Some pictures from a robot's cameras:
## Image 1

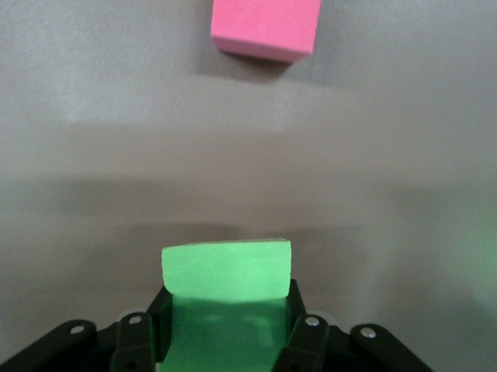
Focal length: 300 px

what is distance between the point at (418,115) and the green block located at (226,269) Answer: 20.0 cm
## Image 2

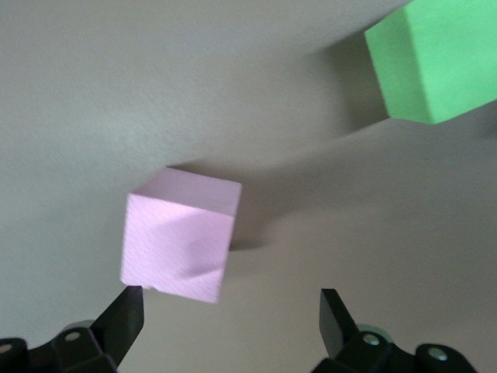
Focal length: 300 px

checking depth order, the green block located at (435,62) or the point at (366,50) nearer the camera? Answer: The green block located at (435,62)
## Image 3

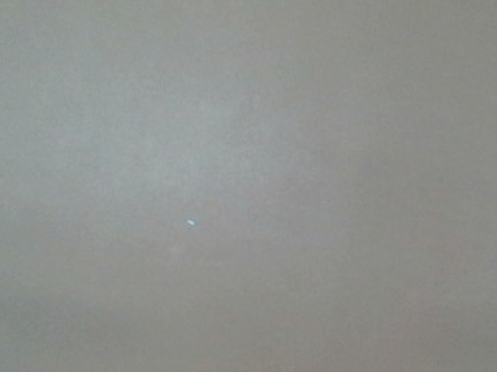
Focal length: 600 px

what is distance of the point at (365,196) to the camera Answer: 50.4 cm
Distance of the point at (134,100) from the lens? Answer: 55.5 cm
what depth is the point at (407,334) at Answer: 48.8 cm
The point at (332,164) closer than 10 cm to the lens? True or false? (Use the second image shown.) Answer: False
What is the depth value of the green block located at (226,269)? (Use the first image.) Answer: 13.5 cm
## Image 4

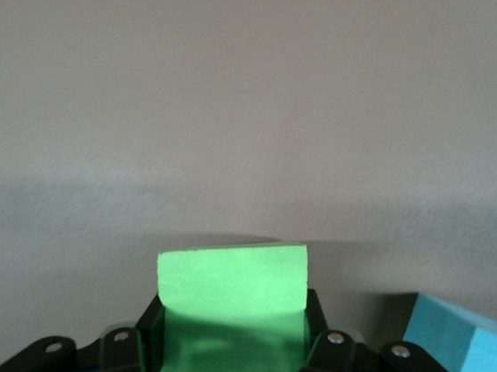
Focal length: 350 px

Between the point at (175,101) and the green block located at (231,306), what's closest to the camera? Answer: The green block located at (231,306)
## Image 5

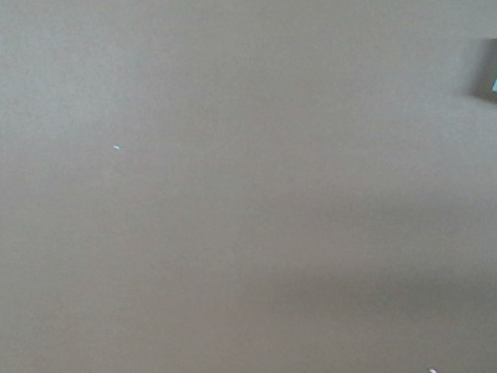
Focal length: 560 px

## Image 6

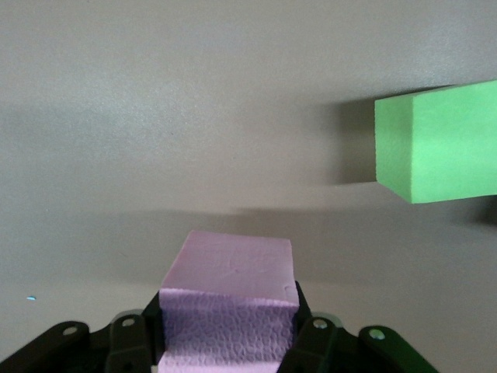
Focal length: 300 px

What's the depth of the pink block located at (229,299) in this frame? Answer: 12.4 cm
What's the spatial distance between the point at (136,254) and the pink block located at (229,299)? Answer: 15.5 cm
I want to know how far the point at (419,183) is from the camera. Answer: 16.3 cm
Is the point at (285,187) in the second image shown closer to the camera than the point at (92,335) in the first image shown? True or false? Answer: False
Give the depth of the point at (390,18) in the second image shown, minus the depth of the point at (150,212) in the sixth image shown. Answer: -8.8 cm
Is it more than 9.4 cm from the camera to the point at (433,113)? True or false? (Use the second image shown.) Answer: True
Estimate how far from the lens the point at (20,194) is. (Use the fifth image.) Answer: 59.2 cm
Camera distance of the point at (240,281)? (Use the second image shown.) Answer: 25.1 cm
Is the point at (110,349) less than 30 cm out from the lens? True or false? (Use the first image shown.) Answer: True
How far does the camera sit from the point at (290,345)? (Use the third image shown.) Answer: 50.9 cm
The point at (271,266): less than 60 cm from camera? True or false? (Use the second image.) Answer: True
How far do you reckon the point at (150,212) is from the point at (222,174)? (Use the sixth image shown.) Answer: 6.7 cm
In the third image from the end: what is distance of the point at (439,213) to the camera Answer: 20.0 cm
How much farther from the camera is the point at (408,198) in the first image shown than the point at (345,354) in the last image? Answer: 15.4 cm
